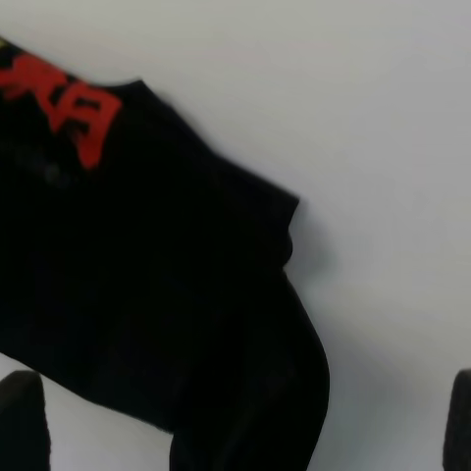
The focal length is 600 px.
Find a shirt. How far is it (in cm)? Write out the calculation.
Location: (107, 266)
Edges: (25, 364), (182, 119)
Apparent span = √((182 − 25)² + (364 − 119)²) = 291 px
Real span ≈ 14.9 cm
Distance = focal length × real span ÷ apparent span = 600 × 14.9 ÷ 291 = 30.7 cm
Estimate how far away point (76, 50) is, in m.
0.31
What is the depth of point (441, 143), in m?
0.32
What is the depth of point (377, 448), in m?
0.33
